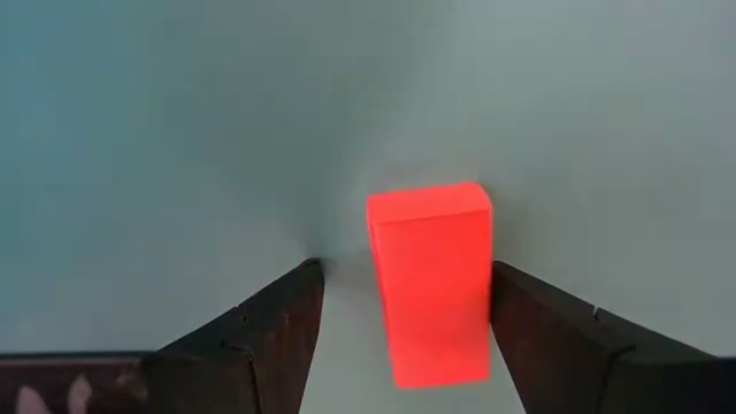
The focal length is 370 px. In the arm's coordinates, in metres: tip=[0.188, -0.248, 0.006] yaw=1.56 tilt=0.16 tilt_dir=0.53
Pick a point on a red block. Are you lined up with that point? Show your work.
Red block: pixel (429, 282)
Going straight down, the gripper lands at: (405, 275)
Offset right in the picture ~ 0.004 m
Offset up in the picture ~ 0.009 m
Picture right, in the arm's axes = (cos(yaw), sin(yaw)) = (cos(1.56), sin(1.56)) = (0.011, 1.000)
Picture up, in the arm's axes = (-sin(yaw), cos(yaw)) = (-1.000, 0.011)
Move = offset right * picture right + offset up * picture up = 0.004 * (0.011, 1.000) + 0.009 * (-1.000, 0.011) = (-0.009, 0.004) m
Goal = tip + move = (0.188, -0.248) + (-0.009, 0.004) = (0.179, -0.244) m
Length of the move = sqrt((-0.009)**2 + 0.004**2) = 0.010 m
Lined up (within 0.02 m)? 0.010 < 0.02, so yes
